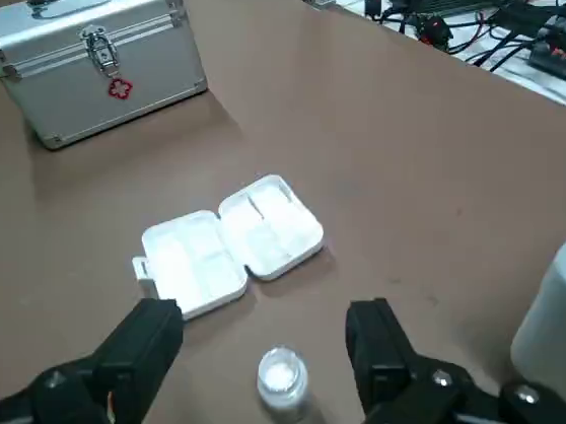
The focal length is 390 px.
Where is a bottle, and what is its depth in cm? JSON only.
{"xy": [282, 378], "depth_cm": 24.3}
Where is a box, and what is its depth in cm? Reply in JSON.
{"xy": [231, 257], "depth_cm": 36.2}
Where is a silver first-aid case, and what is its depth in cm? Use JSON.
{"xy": [88, 53], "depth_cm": 49.6}
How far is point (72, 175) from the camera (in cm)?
50.7
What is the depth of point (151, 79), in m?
0.559
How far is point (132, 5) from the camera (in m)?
0.497
